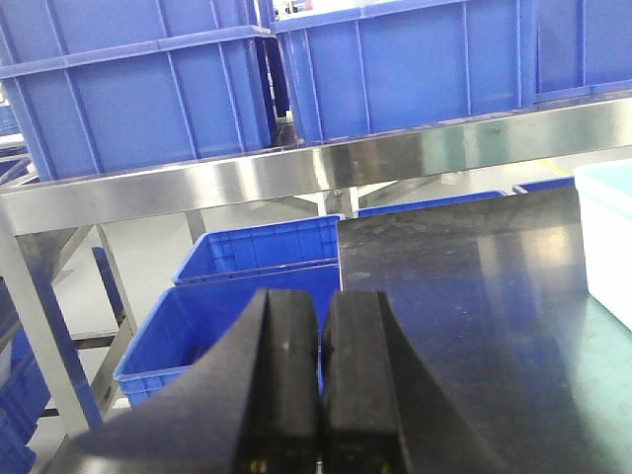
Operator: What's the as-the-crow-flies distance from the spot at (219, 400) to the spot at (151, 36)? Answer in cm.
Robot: 62.6 cm
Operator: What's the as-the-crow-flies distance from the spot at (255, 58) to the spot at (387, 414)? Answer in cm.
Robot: 62.5 cm
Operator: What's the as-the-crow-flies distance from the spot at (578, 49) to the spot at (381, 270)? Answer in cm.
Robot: 49.4 cm
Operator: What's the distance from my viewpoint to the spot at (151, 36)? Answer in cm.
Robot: 61.7 cm
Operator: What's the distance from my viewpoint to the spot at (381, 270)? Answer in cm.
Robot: 49.0 cm
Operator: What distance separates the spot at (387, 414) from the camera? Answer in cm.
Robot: 7.6 cm
